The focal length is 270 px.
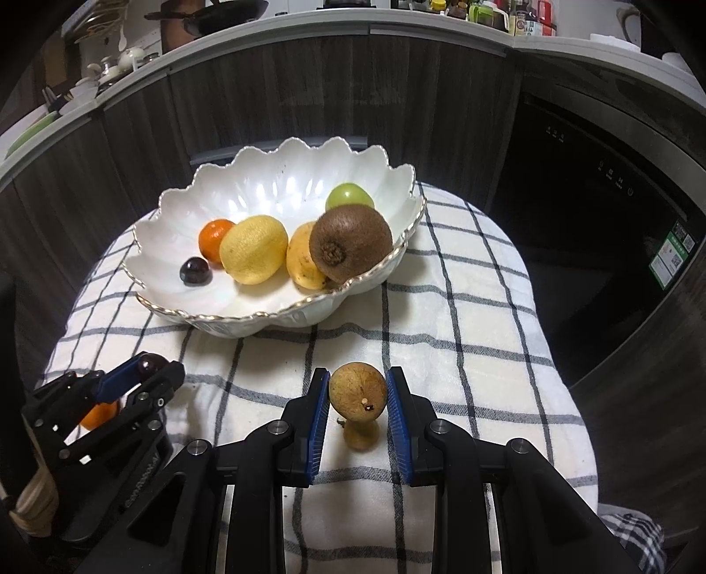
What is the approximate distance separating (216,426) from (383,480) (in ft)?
0.381

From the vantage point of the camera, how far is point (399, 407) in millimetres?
89

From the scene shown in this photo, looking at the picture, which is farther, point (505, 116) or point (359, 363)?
point (505, 116)

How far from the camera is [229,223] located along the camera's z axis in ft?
0.771

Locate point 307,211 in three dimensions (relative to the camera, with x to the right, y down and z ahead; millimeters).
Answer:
(-60, -108, 307)

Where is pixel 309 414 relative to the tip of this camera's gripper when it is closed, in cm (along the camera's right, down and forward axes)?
(-1.7, 0.0, -4.6)

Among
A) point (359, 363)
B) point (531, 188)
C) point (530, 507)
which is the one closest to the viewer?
point (530, 507)

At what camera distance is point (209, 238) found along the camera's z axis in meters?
0.225

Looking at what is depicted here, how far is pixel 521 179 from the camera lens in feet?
1.822

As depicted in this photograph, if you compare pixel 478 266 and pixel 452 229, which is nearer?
pixel 478 266

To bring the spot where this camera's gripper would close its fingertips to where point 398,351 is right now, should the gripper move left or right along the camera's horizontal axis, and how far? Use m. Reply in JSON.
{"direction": "right", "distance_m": 0.029}

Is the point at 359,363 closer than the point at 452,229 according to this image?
Yes

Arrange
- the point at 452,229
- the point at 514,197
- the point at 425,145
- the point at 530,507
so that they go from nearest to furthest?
1. the point at 530,507
2. the point at 452,229
3. the point at 514,197
4. the point at 425,145

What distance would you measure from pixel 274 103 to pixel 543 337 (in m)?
0.787

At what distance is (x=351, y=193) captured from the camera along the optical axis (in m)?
0.242

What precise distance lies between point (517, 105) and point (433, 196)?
51.0 cm

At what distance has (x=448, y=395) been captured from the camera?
173mm

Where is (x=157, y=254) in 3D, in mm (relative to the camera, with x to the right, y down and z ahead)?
(-199, -49, 214)

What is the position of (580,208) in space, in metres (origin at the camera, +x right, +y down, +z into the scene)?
(0.407, -0.173, 0.349)

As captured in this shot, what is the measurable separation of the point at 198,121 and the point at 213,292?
2.412 feet

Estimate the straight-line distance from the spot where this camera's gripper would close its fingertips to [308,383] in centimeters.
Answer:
6.7

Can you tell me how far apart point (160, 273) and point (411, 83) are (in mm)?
696

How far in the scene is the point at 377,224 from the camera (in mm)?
169

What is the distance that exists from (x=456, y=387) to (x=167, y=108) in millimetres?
994

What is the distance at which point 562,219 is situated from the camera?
41.6cm

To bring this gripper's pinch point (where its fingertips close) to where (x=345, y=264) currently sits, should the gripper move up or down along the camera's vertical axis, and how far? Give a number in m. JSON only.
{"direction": "up", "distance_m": 0.060}

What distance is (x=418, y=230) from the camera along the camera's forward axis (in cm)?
28.8
